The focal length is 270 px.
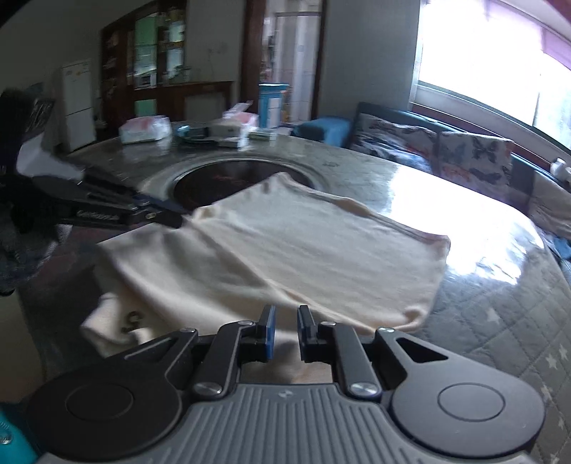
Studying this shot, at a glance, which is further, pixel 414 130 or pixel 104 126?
pixel 104 126

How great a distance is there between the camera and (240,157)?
1.714ft

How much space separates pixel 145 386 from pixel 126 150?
0.696 m

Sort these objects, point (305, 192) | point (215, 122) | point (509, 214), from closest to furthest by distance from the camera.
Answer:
point (305, 192) < point (509, 214) < point (215, 122)

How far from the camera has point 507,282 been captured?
255mm

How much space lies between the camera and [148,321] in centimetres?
17.5

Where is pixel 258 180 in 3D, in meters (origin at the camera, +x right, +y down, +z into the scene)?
(-0.045, -0.112, 0.432)

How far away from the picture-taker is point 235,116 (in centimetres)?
60.6

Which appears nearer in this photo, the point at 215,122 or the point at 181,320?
the point at 181,320

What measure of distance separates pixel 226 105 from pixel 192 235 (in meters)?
2.704

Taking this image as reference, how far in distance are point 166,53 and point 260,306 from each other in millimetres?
3768

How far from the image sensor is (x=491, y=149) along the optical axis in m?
1.379

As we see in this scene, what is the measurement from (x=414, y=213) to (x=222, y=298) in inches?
12.62

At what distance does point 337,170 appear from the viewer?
1.635ft

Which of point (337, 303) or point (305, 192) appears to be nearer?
point (337, 303)

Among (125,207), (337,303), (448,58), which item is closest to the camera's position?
(125,207)

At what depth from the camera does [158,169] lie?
17.80 inches

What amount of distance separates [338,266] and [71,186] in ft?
0.799

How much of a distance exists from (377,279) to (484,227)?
30.2 centimetres

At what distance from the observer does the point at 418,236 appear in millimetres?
310

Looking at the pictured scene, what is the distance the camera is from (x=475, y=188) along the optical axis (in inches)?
58.57

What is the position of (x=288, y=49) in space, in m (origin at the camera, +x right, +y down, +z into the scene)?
(0.043, -3.325, 3.536)

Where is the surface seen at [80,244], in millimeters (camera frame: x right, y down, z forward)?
(-252, -4, 255)
